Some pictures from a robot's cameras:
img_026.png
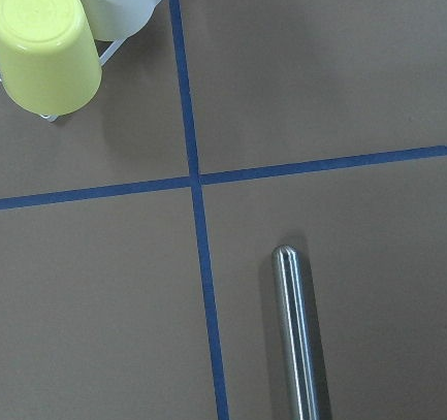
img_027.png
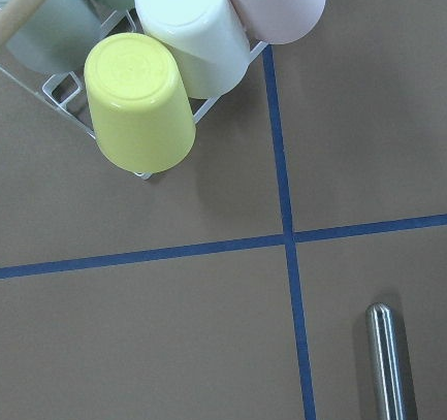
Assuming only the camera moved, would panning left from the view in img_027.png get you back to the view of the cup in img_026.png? No
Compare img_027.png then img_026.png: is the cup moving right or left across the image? Left
